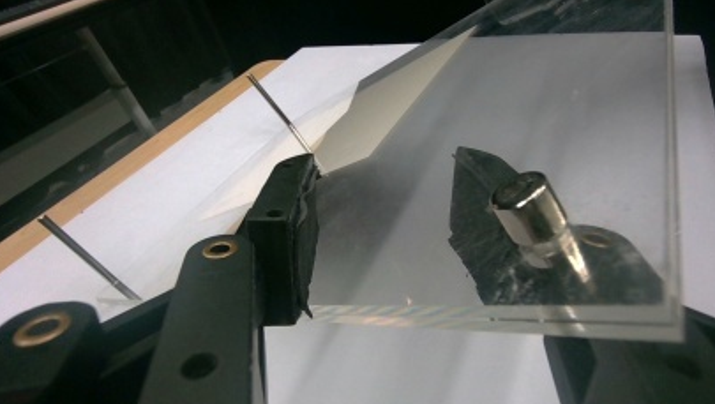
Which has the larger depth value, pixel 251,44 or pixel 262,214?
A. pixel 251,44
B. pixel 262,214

A.

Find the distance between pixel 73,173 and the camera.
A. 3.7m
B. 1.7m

B.

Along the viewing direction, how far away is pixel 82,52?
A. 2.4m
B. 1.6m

B.

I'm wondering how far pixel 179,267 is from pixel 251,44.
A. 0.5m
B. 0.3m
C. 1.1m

C.

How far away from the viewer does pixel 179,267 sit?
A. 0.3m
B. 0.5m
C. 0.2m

A.

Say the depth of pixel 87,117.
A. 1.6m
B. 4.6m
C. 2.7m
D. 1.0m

A.

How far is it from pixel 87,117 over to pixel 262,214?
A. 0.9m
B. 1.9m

B.

